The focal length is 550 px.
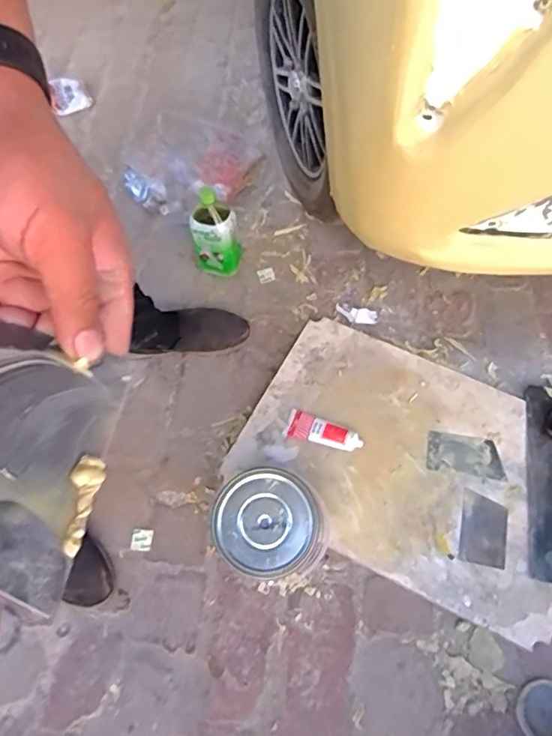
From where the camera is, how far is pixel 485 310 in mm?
1132

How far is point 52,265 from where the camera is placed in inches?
9.60

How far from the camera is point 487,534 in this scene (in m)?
0.901

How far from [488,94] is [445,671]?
2.621ft

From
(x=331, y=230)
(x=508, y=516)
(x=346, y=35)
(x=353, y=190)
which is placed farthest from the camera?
(x=331, y=230)

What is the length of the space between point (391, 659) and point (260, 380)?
0.526m

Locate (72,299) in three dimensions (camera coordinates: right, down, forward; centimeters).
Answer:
(-9.3, -3.1, 25.2)

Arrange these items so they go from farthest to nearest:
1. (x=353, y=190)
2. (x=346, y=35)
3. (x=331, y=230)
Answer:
(x=331, y=230) → (x=353, y=190) → (x=346, y=35)

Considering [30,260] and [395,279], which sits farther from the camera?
[395,279]

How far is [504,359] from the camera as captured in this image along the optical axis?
1.079 meters

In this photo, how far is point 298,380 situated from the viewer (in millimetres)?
1046

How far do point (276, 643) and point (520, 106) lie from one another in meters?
0.809

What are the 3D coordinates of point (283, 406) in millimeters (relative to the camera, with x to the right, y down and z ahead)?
(13, 72, 1021)

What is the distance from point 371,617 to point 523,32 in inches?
31.79

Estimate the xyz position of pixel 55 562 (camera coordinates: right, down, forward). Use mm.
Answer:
(-81, 72, 203)

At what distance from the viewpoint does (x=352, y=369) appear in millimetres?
1056

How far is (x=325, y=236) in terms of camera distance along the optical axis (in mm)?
1235

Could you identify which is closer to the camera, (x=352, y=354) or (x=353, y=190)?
(x=353, y=190)

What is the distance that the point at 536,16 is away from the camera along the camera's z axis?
0.566m

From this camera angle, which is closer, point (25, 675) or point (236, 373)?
point (25, 675)

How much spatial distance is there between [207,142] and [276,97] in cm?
19.9

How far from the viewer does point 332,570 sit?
2.960 ft

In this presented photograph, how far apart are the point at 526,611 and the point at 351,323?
0.582 meters
